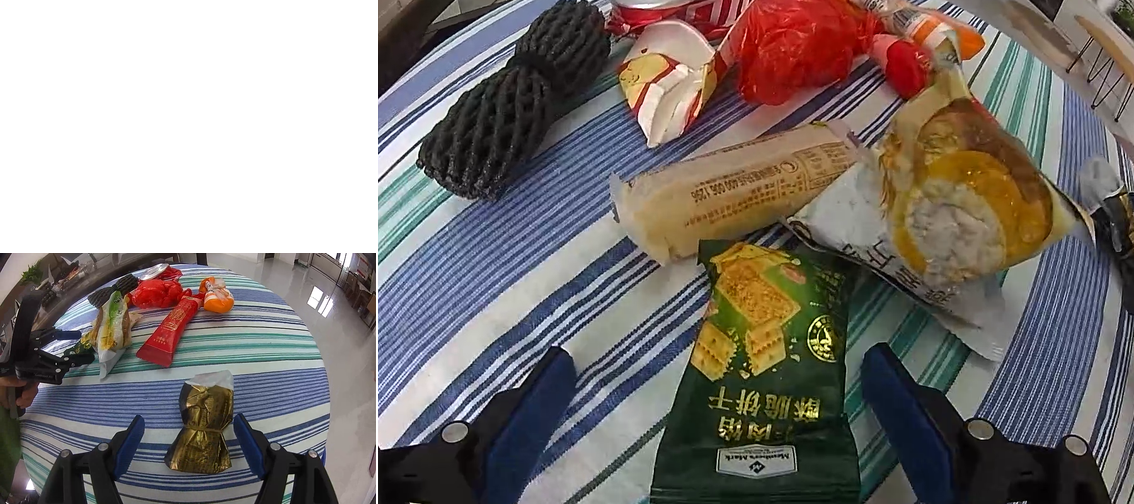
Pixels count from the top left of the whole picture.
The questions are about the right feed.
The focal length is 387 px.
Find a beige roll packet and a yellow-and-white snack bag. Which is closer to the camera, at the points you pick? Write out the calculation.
Beige roll packet: at (733, 193), depth ≈ 12.6 cm
Yellow-and-white snack bag: at (953, 212), depth ≈ 8.8 cm
Compare the depths: 8.8 < 12.6
Answer: yellow-and-white snack bag
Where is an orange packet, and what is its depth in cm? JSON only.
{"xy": [909, 16], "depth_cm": 18.2}
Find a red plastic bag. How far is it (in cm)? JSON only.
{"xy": [796, 49], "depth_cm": 14.1}
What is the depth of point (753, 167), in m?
0.13
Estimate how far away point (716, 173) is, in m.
0.13
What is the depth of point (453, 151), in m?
0.11
